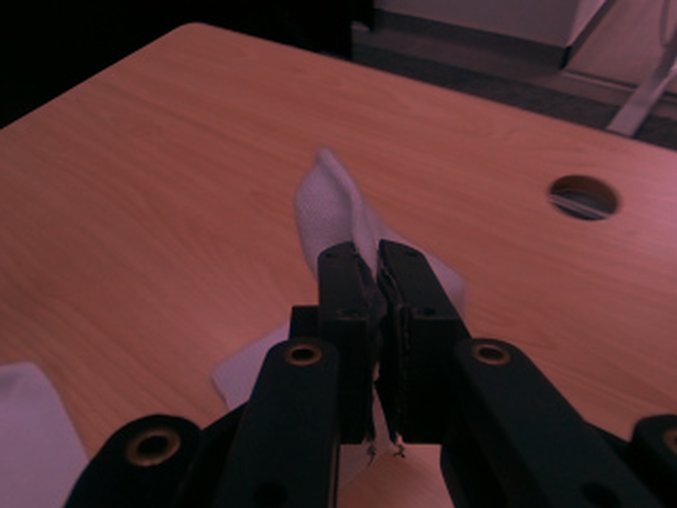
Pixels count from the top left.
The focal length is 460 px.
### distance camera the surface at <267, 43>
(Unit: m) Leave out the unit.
0.553

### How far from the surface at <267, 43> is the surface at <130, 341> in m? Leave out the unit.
0.404

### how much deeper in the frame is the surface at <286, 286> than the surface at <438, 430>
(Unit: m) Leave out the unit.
0.242

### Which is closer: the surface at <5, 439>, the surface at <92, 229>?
surface at <5, 439>

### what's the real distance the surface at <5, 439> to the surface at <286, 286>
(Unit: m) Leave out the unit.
0.192

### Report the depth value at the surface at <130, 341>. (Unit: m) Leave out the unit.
0.305

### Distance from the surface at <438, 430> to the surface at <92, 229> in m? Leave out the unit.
0.376

